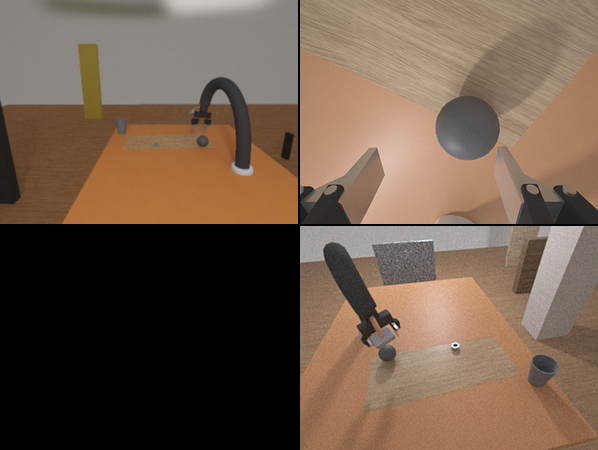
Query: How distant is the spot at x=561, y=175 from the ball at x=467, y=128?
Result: 6.9 inches.
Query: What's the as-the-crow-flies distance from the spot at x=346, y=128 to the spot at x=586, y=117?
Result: 12.9 inches.
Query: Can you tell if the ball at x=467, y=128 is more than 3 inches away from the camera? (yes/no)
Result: Yes.
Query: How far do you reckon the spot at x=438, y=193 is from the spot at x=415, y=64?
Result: 9.0 inches.
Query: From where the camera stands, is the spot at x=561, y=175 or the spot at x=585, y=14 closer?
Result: The spot at x=585, y=14.
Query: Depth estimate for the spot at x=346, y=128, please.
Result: 9.8 inches.
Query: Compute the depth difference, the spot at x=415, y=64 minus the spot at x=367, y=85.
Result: -1.1 inches.
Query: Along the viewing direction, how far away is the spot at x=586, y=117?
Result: 6.6 inches.
